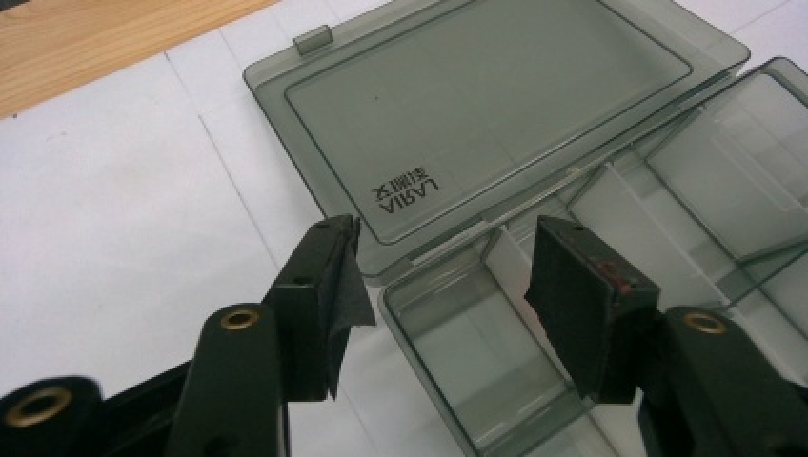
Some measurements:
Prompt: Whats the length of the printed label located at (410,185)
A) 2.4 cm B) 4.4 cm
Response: A

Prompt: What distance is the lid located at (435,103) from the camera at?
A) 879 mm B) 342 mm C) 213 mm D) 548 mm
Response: C

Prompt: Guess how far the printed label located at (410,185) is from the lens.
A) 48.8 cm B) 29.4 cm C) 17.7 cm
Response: C

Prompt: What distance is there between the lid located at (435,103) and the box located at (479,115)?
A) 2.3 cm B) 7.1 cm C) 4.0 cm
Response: A

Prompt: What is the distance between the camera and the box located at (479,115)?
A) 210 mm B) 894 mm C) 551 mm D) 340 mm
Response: A

